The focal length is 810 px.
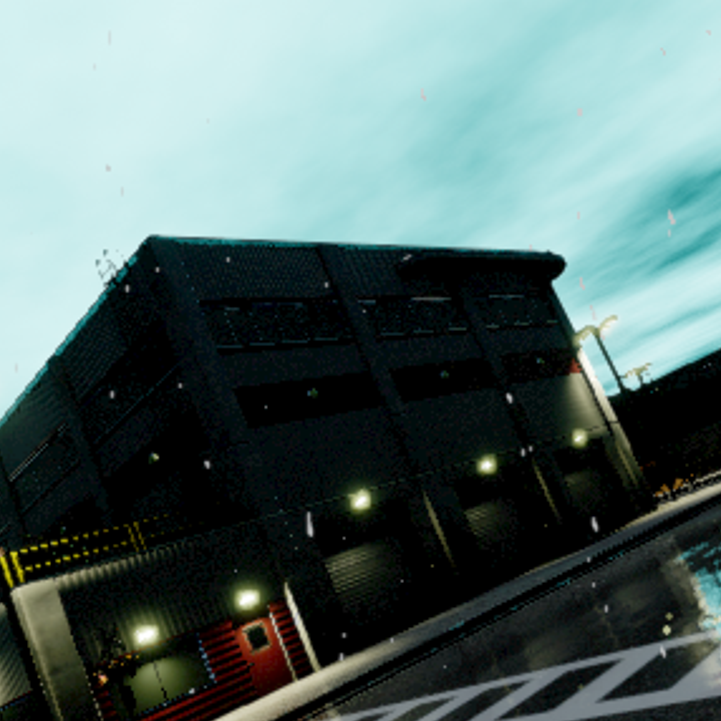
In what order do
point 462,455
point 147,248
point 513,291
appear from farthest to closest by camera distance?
point 513,291 > point 462,455 > point 147,248

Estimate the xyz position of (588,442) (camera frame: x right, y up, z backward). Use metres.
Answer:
(11.16, -4.38, -41.50)

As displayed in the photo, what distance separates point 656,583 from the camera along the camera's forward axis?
53.0ft

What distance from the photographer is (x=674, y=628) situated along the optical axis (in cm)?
1090

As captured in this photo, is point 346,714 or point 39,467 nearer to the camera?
point 346,714

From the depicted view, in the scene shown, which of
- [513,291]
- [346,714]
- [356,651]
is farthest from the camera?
[513,291]

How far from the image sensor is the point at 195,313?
2655 cm

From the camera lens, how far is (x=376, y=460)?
29.5 meters

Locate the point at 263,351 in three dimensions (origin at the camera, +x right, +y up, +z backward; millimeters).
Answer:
(-3490, 161, -28193)

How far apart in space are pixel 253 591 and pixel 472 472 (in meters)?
12.8

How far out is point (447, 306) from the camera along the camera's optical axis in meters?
37.9

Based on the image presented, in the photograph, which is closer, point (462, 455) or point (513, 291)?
point (462, 455)

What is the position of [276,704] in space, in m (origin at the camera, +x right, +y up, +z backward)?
(-2.02, -8.19, -18.02)

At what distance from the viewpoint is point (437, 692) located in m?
12.9

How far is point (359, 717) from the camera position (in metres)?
13.3

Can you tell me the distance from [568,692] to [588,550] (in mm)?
22053

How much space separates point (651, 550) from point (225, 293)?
1591 centimetres

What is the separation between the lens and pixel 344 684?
54.9 feet

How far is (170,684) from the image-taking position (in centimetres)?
1987

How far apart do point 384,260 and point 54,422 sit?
51.1 feet

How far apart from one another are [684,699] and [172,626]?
16.0m

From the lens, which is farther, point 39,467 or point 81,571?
point 39,467

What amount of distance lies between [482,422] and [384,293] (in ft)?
22.6
